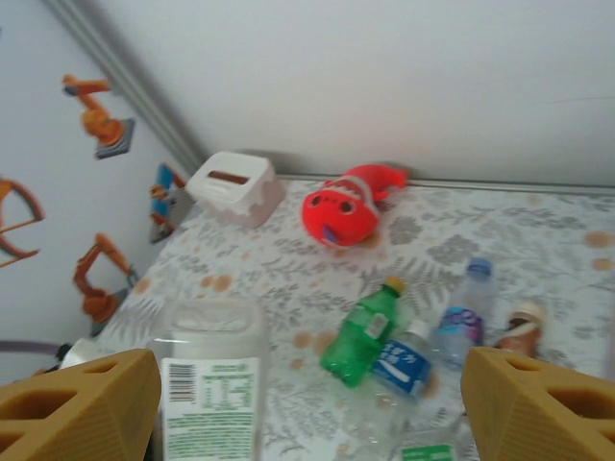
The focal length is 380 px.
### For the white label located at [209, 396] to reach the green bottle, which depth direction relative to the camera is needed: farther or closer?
Farther.

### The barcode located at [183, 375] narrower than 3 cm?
Yes.

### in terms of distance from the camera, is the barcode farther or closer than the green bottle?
Closer.

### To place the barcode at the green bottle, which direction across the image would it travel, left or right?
Right.

